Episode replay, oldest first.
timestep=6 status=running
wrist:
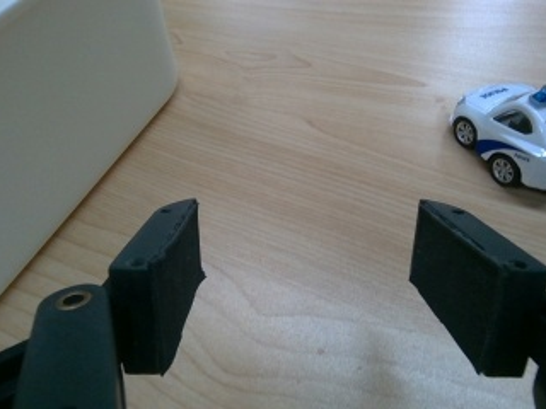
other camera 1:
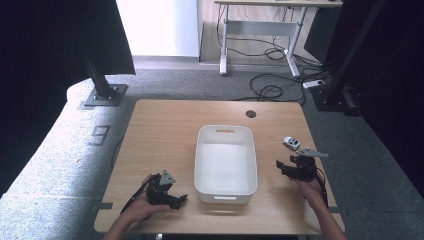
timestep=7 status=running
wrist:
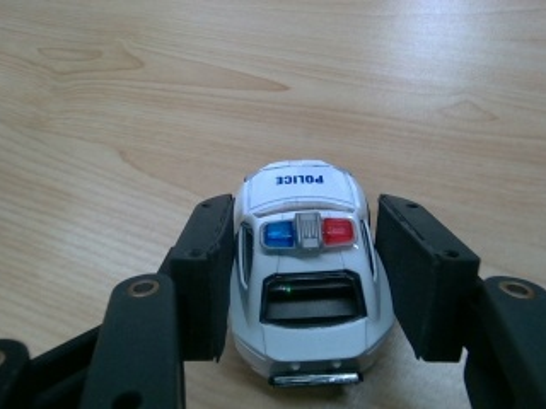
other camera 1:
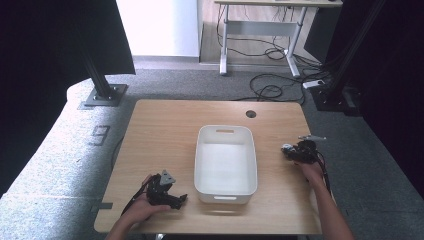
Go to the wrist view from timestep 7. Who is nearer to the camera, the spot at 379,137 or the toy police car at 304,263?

toy police car at 304,263

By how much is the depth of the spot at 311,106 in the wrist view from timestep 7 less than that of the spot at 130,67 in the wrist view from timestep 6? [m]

0.03

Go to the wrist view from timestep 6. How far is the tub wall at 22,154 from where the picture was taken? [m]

0.15

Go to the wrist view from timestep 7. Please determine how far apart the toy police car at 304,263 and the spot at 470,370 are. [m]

0.04

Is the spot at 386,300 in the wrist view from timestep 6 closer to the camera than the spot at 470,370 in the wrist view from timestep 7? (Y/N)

N.

